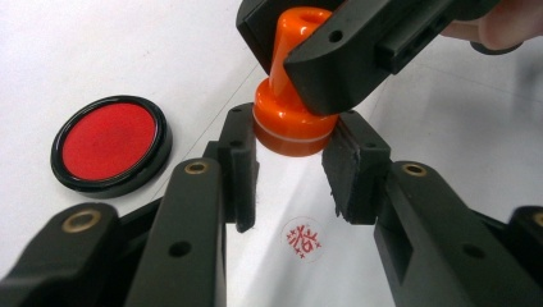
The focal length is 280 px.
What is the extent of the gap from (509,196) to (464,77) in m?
0.092

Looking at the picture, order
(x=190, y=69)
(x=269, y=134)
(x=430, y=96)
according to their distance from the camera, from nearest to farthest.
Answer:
(x=269, y=134)
(x=430, y=96)
(x=190, y=69)

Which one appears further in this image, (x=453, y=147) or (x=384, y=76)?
(x=453, y=147)

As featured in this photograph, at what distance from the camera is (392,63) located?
6.4cm

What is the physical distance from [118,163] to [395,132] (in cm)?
16.9

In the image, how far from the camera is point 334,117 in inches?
3.26

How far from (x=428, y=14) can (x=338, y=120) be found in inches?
1.54

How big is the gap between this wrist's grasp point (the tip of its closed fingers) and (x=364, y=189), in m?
0.037

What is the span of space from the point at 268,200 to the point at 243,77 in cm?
9.8

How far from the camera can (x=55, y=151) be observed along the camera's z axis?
6.39 inches

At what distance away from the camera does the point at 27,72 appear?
217mm

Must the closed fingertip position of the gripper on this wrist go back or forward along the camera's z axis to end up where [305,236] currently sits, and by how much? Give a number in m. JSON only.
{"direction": "forward", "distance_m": 0.038}

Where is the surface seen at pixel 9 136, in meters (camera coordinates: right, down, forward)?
(-0.176, -0.012, 0.186)

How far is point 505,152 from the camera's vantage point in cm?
16.7

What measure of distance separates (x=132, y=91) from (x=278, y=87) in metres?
0.165

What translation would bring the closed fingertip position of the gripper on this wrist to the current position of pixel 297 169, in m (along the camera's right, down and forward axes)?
(0.011, 0.014, 0.058)

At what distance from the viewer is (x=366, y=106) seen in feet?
0.619

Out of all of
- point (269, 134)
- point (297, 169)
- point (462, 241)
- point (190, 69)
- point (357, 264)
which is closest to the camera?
point (462, 241)

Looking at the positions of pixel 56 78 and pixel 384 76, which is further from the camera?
pixel 56 78

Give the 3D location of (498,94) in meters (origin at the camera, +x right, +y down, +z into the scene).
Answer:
(0.157, -0.041, 0.191)

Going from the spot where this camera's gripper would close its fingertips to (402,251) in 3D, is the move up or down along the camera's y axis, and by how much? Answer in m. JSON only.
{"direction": "down", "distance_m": 0.031}

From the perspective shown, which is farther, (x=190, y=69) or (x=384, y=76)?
(x=190, y=69)

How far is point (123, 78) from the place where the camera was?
0.688 feet

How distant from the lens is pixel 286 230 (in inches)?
5.82

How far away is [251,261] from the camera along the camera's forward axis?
0.140 meters

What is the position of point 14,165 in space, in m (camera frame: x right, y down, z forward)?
(-0.162, 0.007, 0.174)

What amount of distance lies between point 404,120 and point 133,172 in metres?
0.169
